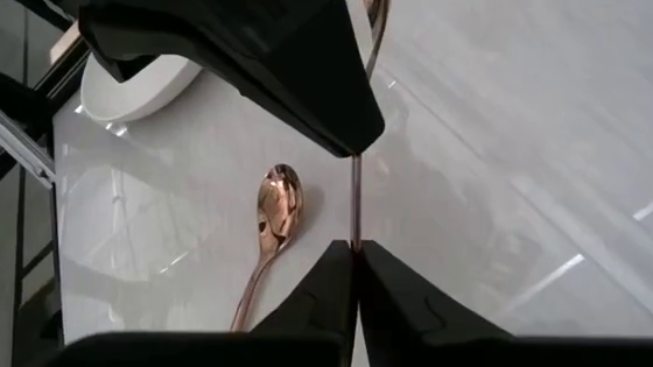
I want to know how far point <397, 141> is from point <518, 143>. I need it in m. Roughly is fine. 0.06 metres or so.
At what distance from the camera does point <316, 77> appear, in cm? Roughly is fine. 9 centimetres or so.
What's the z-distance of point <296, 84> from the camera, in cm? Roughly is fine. It's roughly 8 centimetres from the lens.
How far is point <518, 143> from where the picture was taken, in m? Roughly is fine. 0.18 metres from the camera.
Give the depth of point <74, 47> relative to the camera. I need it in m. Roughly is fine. Roughly 0.47 metres.
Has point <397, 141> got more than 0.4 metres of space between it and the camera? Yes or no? no
